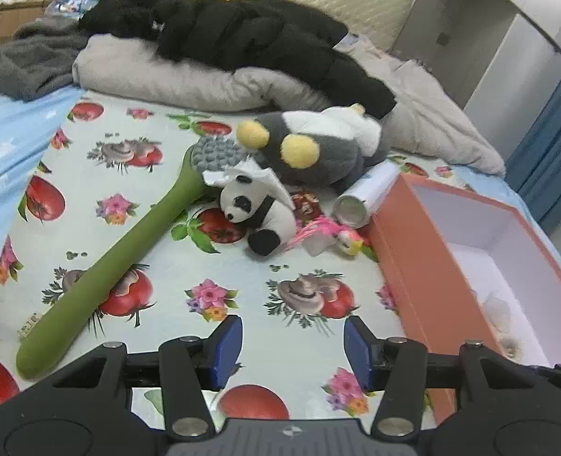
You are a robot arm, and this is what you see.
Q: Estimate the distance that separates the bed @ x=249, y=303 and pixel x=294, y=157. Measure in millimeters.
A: 221 mm.
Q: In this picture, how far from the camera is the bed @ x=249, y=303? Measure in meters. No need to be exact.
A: 0.39 m.
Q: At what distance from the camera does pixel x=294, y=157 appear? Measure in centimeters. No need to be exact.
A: 49 cm.
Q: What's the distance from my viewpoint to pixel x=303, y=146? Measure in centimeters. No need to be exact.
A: 49 cm.
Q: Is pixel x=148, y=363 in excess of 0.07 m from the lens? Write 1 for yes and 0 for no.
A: 1
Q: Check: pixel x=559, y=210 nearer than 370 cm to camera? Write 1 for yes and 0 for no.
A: 1
